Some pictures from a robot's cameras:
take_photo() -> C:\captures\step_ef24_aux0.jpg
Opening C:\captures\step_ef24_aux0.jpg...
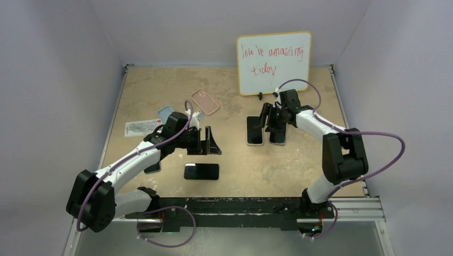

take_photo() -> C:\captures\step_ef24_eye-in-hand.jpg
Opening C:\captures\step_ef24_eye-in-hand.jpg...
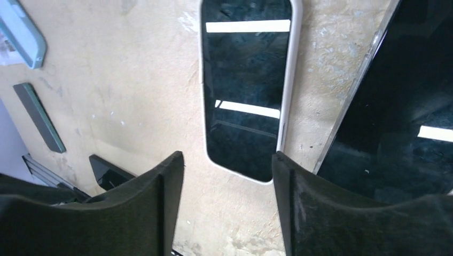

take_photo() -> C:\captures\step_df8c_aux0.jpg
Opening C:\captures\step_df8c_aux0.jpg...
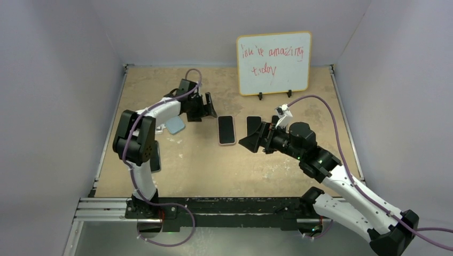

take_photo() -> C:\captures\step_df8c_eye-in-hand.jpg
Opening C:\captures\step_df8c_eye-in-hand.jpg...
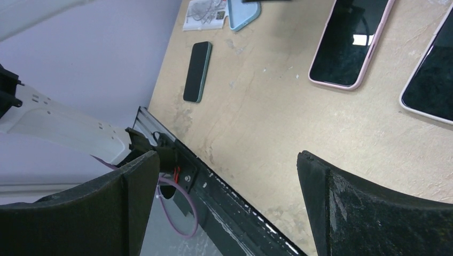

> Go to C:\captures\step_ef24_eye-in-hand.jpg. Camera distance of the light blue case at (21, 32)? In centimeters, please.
34.0 cm
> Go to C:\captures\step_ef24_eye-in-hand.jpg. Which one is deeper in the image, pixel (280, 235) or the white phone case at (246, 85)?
Pixel (280, 235)
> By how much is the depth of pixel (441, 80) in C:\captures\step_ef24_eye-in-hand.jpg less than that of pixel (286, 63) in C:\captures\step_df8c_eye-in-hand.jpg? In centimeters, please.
27.4 cm
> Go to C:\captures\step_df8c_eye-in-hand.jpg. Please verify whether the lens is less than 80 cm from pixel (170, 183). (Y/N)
Y
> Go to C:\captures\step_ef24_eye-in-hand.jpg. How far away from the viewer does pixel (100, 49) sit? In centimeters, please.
26.6 cm
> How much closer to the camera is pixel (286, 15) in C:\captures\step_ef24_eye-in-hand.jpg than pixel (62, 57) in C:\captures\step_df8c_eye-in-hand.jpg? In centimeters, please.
45.5 cm
